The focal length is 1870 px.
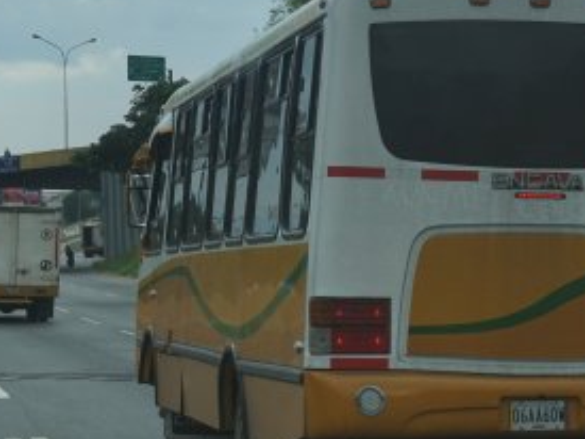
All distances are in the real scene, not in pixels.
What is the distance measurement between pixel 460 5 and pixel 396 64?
1.53ft

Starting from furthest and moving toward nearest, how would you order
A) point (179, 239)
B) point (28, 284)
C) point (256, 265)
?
1. point (28, 284)
2. point (179, 239)
3. point (256, 265)

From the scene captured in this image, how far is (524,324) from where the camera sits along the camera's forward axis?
9.52 metres

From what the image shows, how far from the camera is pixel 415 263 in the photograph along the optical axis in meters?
9.54

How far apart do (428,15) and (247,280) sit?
2.30 metres

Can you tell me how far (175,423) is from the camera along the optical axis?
14611 millimetres

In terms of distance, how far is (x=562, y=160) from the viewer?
972 centimetres

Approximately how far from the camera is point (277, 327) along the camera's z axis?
1026 cm

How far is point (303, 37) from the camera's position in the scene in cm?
1053

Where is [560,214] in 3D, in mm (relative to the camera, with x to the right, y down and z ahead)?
(1384, -27, 9650)

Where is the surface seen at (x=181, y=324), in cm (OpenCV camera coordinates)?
(-81, 77, 1382)

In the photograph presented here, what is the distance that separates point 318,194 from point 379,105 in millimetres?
563

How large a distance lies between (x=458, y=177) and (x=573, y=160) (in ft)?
2.05

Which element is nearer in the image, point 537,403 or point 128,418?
point 537,403

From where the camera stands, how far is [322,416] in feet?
30.8

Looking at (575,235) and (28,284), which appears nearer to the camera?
(575,235)

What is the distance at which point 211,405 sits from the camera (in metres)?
12.4

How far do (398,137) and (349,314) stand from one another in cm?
96

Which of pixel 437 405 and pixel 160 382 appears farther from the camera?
pixel 160 382

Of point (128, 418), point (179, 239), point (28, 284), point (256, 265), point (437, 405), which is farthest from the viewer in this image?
point (28, 284)

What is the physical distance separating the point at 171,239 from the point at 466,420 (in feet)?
18.2

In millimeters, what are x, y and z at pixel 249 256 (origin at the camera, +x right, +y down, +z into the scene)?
(-255, 223, 11268)

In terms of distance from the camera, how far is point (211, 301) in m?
12.6
